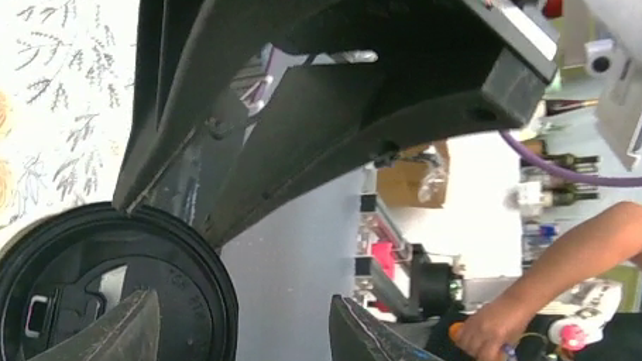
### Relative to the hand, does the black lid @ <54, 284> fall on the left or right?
Confirmed: left.

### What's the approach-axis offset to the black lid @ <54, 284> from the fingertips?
The black lid @ <54, 284> is 3.0 cm ahead.

